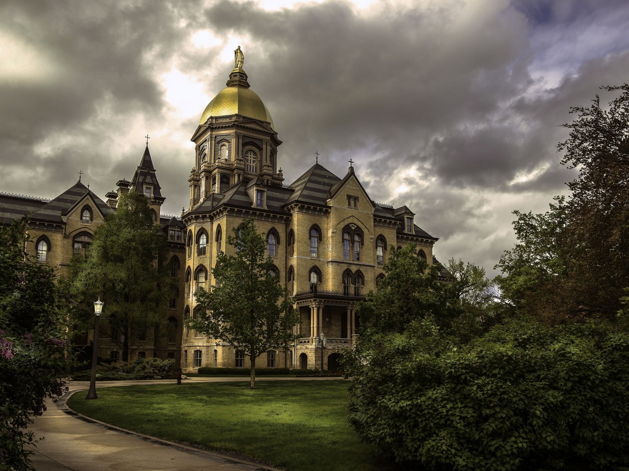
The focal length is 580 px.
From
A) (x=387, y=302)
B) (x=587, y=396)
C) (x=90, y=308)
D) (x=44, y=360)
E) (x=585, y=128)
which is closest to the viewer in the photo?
(x=44, y=360)

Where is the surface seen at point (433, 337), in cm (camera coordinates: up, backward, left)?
(-253, -1434, -294)

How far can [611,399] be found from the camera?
36.7 feet

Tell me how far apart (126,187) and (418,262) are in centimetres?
4243

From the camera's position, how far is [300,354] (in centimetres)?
5252

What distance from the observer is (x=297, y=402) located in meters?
24.8

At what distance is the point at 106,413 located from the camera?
19.7 meters

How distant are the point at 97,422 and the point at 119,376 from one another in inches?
907

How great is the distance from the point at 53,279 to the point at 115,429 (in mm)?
7261

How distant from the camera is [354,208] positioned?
5949 cm

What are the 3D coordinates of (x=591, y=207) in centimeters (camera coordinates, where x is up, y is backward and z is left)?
(87, -1790, -852)

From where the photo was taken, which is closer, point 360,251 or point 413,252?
point 413,252

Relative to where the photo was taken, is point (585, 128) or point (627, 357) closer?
point (627, 357)

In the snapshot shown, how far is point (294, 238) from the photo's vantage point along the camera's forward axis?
55756 millimetres

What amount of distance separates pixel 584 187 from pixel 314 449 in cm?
1193

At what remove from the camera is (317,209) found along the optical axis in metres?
57.1

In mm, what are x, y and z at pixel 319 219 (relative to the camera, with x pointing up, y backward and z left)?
(1581, -57392, -479)

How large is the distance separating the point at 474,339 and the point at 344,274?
4318 cm

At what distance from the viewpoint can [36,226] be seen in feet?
176

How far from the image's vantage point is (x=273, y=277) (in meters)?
34.6

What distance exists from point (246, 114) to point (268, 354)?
3482cm

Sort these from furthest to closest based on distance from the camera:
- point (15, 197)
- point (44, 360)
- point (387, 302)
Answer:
point (15, 197) > point (387, 302) > point (44, 360)

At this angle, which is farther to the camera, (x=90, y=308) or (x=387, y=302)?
(x=90, y=308)
